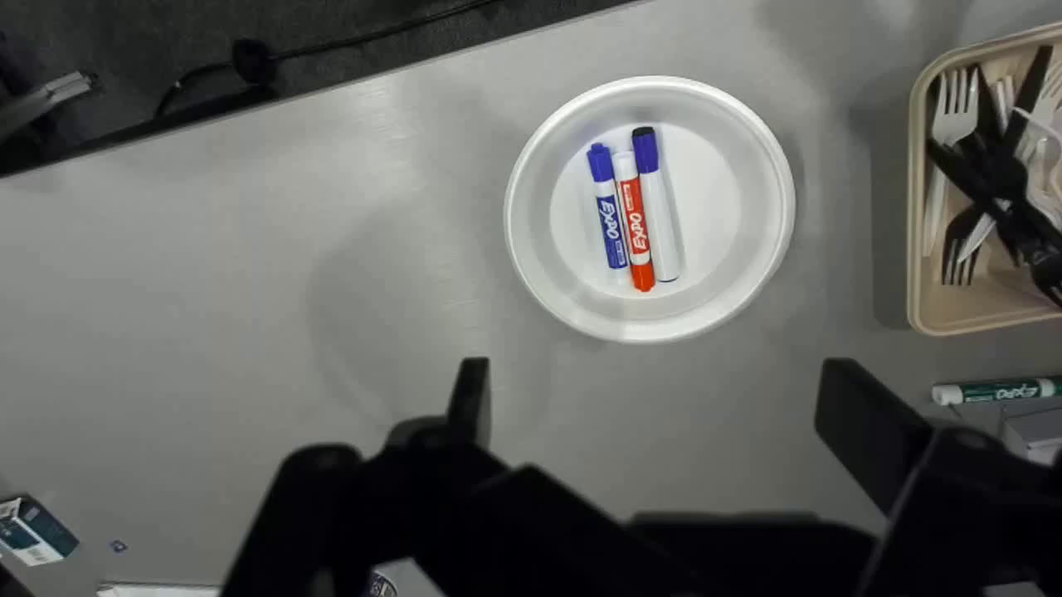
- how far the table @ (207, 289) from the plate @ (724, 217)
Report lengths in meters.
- Approximately 0.471 m.
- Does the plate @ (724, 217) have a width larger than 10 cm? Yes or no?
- yes
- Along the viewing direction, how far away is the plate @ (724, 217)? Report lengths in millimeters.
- 492 mm from the camera.
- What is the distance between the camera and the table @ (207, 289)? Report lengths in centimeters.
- Approximately 57.2 cm.
